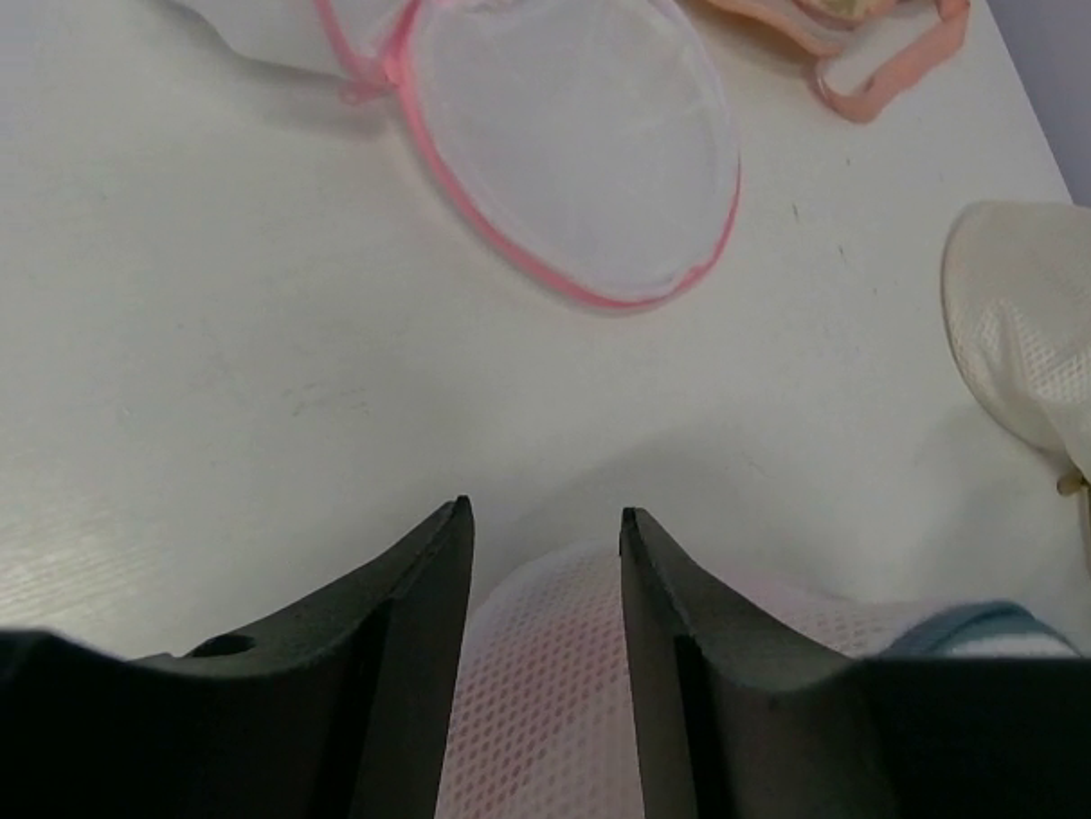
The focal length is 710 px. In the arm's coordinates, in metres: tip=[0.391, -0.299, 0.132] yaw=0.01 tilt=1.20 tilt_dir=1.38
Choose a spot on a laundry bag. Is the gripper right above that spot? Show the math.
Laundry bag: at (1046, 279)
Where the gripper would land: (405, 563)
Gap right in the picture ≈ 0.333 m
Gap up in the picture ≈ 0.172 m
Picture right, in the arm's axes = (cos(yaw), sin(yaw)) = (cos(0.01), sin(0.01)) = (1.000, 0.010)
Picture up, in the arm's axes = (-sin(yaw), cos(yaw)) = (-0.010, 1.000)
Move = gap right × picture right + gap up × picture up = 0.333 × (1.000, 0.010) + 0.172 × (-0.010, 1.000) = (0.331, 0.175) m
Goal = tip + move = (0.391, -0.299) + (0.331, 0.175) = (0.722, -0.124) m
Distance to move = √(0.331² + 0.175²) = 0.374 m
Lined up (within 0.02 m)? 0.374 ≥ 0.02, so no
